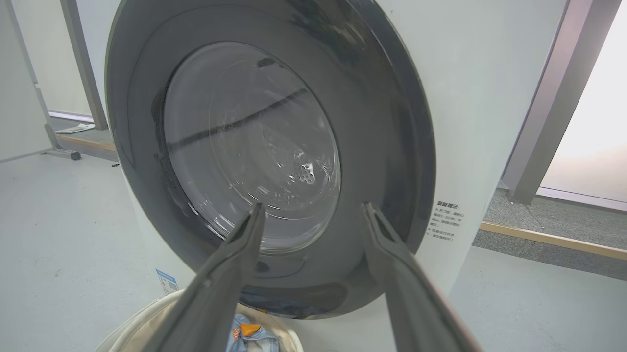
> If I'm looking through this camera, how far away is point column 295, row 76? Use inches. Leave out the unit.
9.5
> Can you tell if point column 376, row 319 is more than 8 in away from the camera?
yes
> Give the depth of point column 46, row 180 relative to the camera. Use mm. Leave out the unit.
1166
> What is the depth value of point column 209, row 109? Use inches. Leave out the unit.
13.5
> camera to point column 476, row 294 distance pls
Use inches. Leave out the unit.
26.3
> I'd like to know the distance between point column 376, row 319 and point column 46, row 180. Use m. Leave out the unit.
1.670
